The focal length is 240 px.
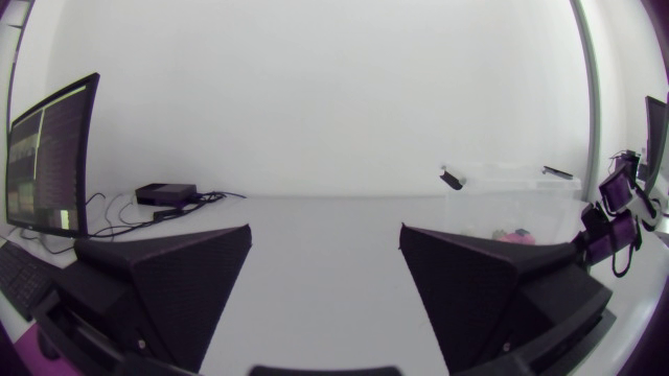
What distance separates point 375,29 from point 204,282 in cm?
83.0

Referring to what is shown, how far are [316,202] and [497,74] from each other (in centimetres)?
84.5

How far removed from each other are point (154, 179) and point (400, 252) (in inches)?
38.48

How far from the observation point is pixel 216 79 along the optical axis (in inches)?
29.15

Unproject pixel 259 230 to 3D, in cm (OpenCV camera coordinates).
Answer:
(-16.1, 14.8, 55.8)

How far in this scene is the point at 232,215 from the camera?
644 millimetres

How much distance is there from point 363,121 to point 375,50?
247mm

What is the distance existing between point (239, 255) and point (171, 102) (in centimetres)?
92.4

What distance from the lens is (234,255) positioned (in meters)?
0.087

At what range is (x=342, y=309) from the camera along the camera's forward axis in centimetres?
29.4

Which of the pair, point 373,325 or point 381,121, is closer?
point 373,325

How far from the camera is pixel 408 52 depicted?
0.695 metres

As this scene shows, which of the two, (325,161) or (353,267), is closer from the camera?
(353,267)

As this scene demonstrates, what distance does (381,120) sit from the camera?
29.48 inches

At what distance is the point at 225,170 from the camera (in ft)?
2.647

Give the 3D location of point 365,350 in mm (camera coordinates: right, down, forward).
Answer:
(48, 212, 217)

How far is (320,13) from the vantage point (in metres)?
0.679

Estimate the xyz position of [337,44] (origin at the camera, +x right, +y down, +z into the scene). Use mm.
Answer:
(41, -415, 703)

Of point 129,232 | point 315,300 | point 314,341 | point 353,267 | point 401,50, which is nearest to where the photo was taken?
point 314,341

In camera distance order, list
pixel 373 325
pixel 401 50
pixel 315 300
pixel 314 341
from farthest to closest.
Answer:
pixel 401 50 → pixel 315 300 → pixel 373 325 → pixel 314 341

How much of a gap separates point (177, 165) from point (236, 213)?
38.5 centimetres

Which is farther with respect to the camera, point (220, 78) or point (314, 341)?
point (220, 78)

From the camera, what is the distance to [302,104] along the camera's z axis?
29.52 inches
